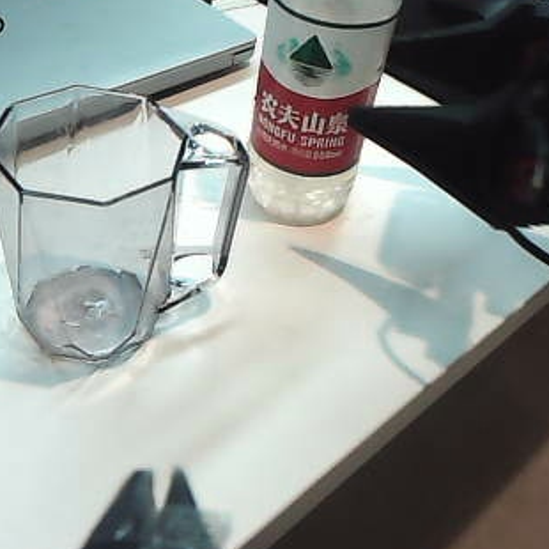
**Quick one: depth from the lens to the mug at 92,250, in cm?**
31.0

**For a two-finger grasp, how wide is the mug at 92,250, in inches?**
4.0

